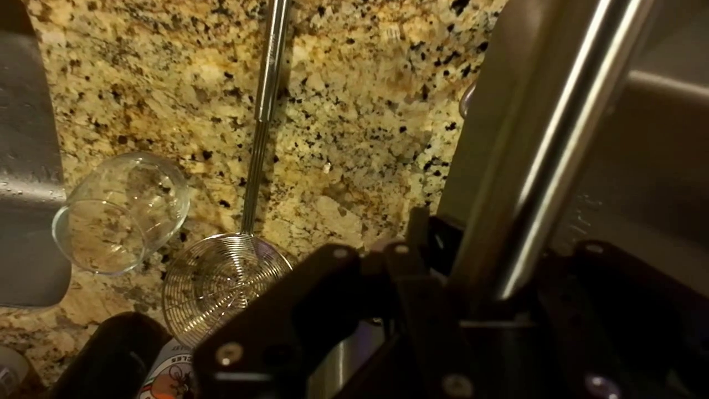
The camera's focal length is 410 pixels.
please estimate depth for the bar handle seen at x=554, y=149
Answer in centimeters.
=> about 8.8 centimeters
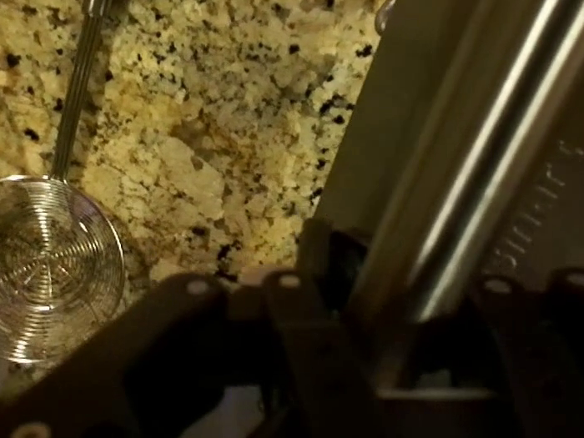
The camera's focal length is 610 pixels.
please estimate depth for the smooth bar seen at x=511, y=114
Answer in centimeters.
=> about 10.7 centimeters
